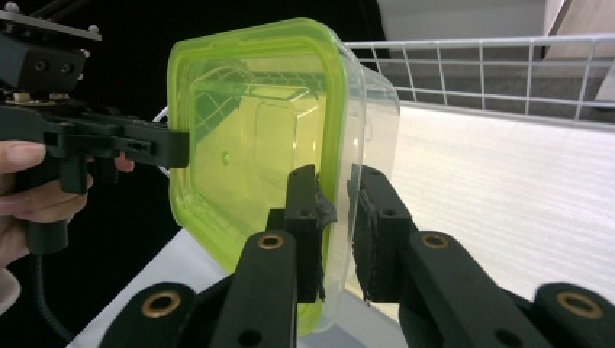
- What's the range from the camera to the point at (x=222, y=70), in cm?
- 18.3 centimetres from the camera.
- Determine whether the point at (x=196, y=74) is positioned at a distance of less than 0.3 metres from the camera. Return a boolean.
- True
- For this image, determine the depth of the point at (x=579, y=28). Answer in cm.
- The depth is 145.4 centimetres.
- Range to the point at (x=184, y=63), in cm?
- About 19.1 centimetres.
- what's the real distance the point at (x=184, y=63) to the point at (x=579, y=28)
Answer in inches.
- About 76.3 inches.
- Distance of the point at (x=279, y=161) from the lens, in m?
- Approximately 0.177 metres.
